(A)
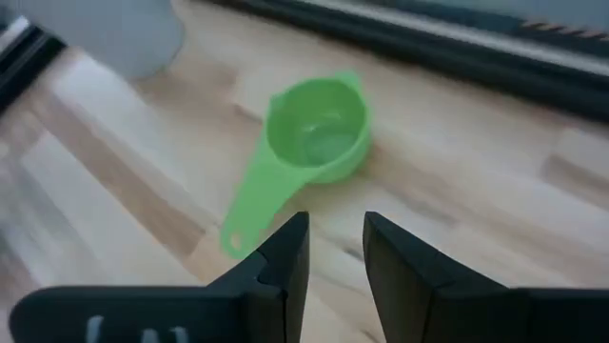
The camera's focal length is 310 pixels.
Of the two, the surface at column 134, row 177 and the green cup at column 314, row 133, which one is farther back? surface at column 134, row 177
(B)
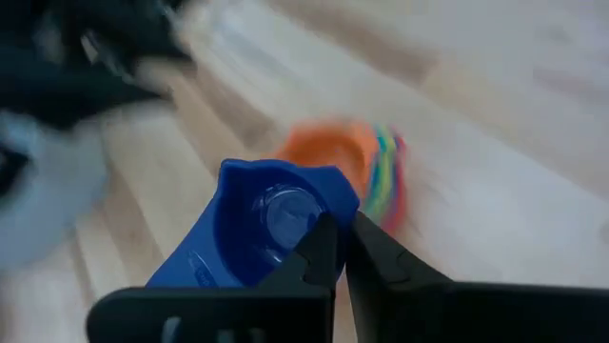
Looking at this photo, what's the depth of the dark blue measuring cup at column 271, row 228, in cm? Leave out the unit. 11.7
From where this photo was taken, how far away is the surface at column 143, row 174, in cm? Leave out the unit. 34.8
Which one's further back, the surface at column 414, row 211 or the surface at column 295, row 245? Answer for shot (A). surface at column 414, row 211
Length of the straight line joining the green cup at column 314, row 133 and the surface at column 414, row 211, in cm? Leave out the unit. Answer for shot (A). 9.2
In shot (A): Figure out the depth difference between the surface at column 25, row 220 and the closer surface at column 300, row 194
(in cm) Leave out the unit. 7.5
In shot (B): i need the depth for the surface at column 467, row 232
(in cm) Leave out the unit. 19.4
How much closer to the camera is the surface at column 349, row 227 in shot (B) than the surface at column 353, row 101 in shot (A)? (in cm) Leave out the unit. 11.7
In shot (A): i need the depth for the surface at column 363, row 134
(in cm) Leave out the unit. 18.7
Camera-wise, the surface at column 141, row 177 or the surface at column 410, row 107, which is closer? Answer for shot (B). surface at column 410, row 107
